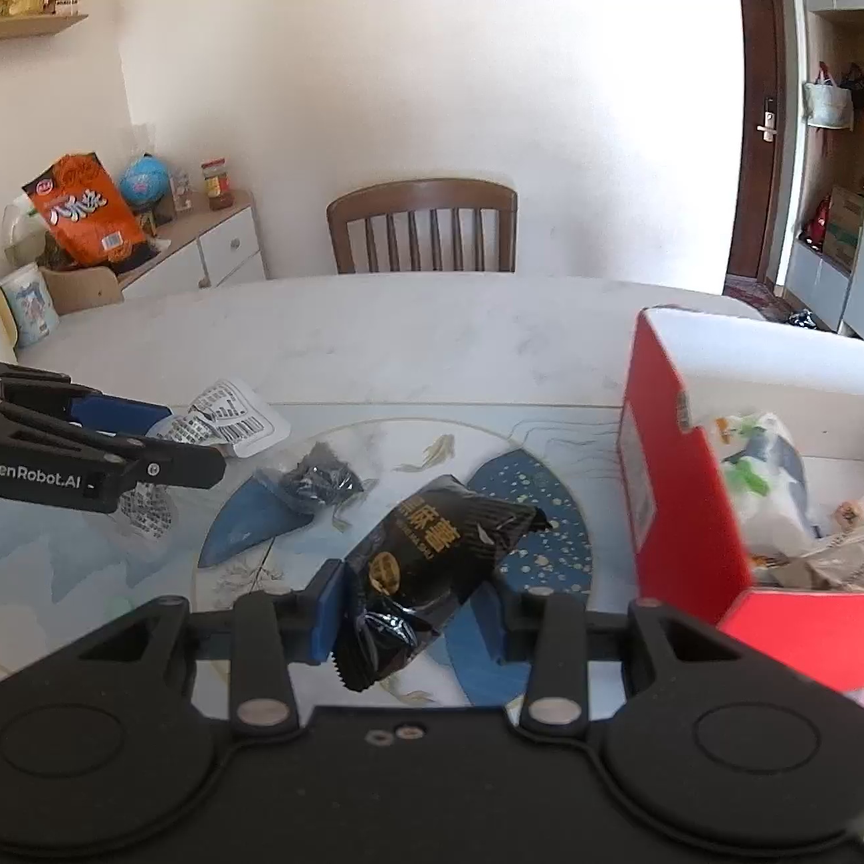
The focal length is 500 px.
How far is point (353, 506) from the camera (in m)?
0.321
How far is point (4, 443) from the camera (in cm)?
11.1
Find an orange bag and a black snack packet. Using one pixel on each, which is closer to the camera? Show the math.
Orange bag: at (76, 196), depth ~ 61.4 cm
Black snack packet: at (423, 559), depth ~ 12.2 cm
Depths: 12.2 < 61.4
Closer to the camera: black snack packet
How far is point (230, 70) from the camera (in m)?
0.911
